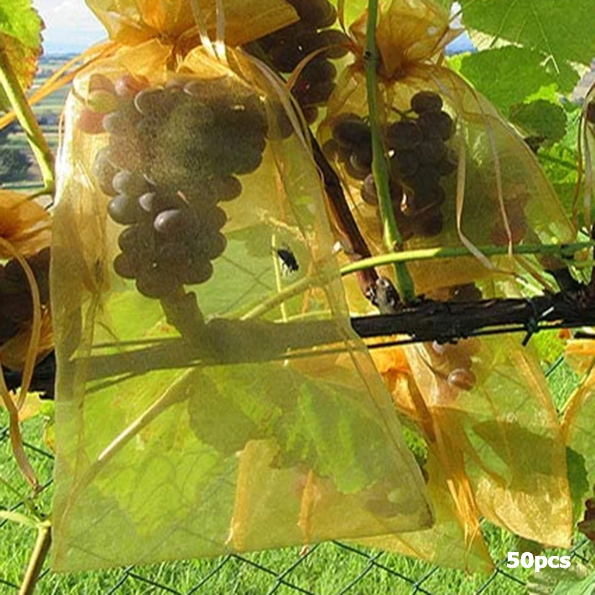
depth at the bunch of grapes located at x=172, y=170 = 40.7 inches.
measured depth of pixel x=238, y=79 = 41.4 inches.
camera depth of pixel x=383, y=44 = 45.2 inches.
